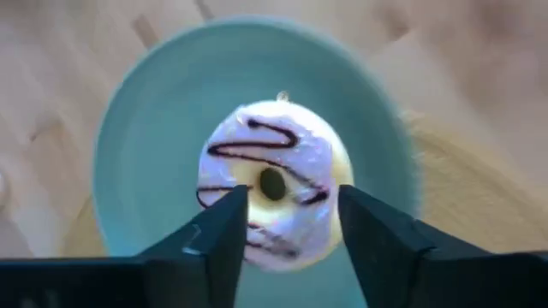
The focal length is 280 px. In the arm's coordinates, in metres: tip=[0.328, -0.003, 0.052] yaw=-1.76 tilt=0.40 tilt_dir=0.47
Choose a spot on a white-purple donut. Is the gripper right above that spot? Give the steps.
White-purple donut: at (272, 184)
Spot straight below the gripper: (302, 198)
Gap right in the image ≈ -0.013 m
Gap up in the image ≈ 0.005 m
Image right, in the arm's axes = (cos(yaw), sin(yaw)) = (cos(-1.76), sin(-1.76)) = (-0.188, -0.982)
Image up, in the arm's axes = (-sin(yaw), cos(yaw)) = (0.982, -0.188)
Move = gap right × image right + gap up × image up = -0.013 × (-0.188, -0.982) + 0.005 × (0.982, -0.188) = (0.007, 0.012) m
New position = tip + move = (0.328, -0.003) + (0.007, 0.012) = (0.335, 0.009) m
Distance to move = √(0.007² + 0.012²) = 0.014 m
Lined up (within 0.02 m)? 0.014 < 0.02, so yes
